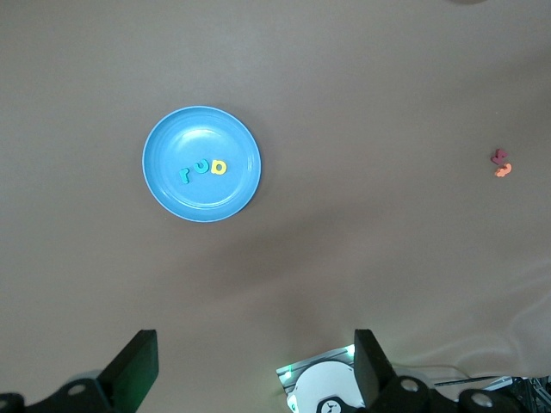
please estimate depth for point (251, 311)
Looks like 26.6 inches.
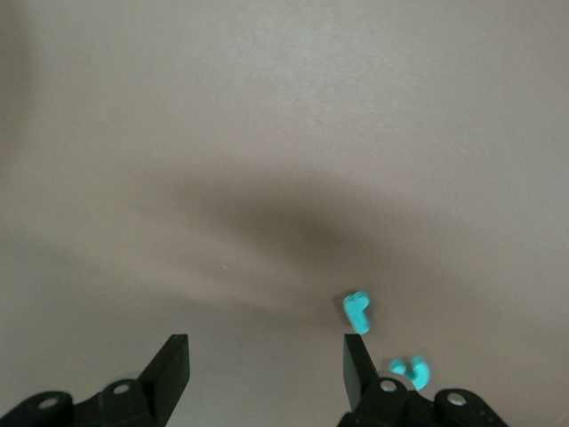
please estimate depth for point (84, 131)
Looks like 8.2 inches.
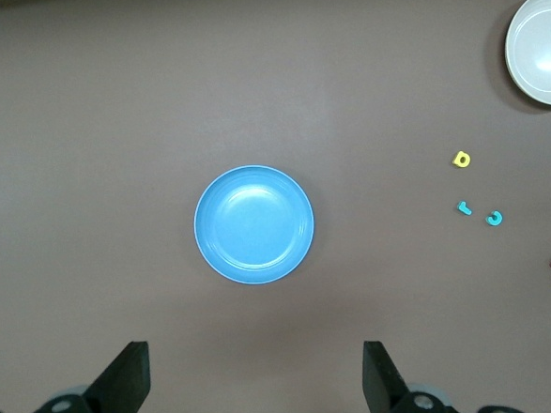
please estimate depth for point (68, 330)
Looks like 24.8 inches.
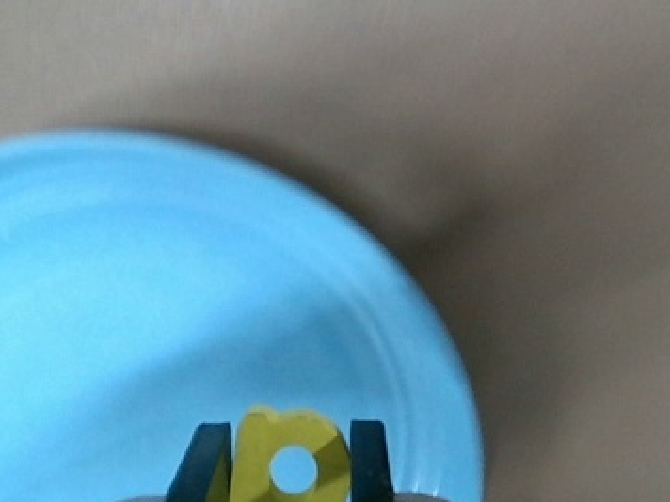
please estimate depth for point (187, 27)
Looks like 7.4 inches.
